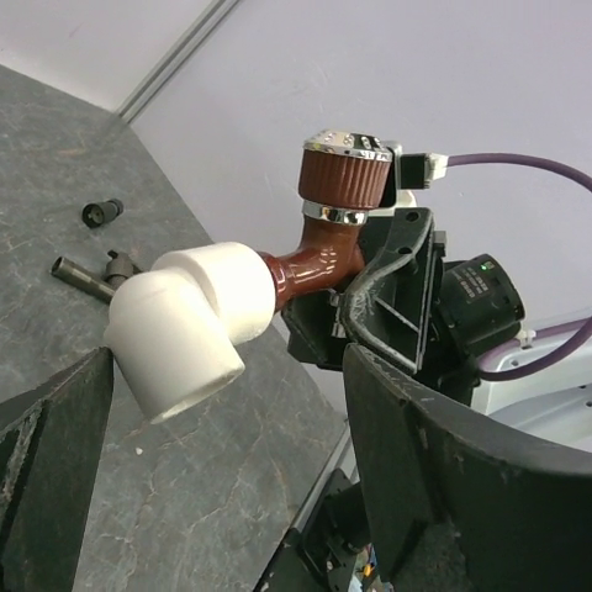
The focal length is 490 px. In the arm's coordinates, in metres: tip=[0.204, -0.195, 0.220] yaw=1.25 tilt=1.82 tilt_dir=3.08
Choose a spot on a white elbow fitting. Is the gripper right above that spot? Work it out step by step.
White elbow fitting: at (184, 324)
Where the gripper would land: left of the picture
Error right in the picture: about -0.019 m (measured parallel to the ground, though from here the point appears right of the landing spot)
Error up in the picture: about -0.005 m
Picture right, in the arm's axes = (cos(yaw), sin(yaw)) = (cos(1.25), sin(1.25)) = (0.315, 0.949)
Picture up, in the arm's axes = (-sin(yaw), cos(yaw)) = (-0.949, 0.315)
Move = error right * picture right + error up * picture up = -0.019 * (0.315, 0.949) + (-0.005) * (-0.949, 0.315) = (-0.001, -0.020) m
Target = tip + move = (0.204, -0.195) + (-0.001, -0.020) = (0.203, -0.215) m
Length of the move = sqrt((-0.001)^2 + (-0.020)^2) = 0.02002 m
Lined up (within 0.02 m)? 0.02002 >= 0.02, so no
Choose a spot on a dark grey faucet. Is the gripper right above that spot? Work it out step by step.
Dark grey faucet: at (85, 274)
Where the gripper would land: left of the picture
Error right in the picture: about -0.013 m (measured parallel to the ground, though from here the point appears right of the landing spot)
Error up in the picture: about 0.305 m
Picture right, in the arm's axes = (cos(yaw), sin(yaw)) = (cos(1.25), sin(1.25)) = (0.315, 0.949)
Picture up, in the arm's axes = (-sin(yaw), cos(yaw)) = (-0.949, 0.315)
Move = error right * picture right + error up * picture up = -0.013 * (0.315, 0.949) + 0.305 * (-0.949, 0.315) = (-0.294, 0.084) m
Target = tip + move = (0.204, -0.195) + (-0.294, 0.084) = (-0.090, -0.111) m
Length of the move = sqrt((-0.294)^2 + 0.084^2) = 0.306 m
Lined up (within 0.02 m)? 0.306 >= 0.02, so no
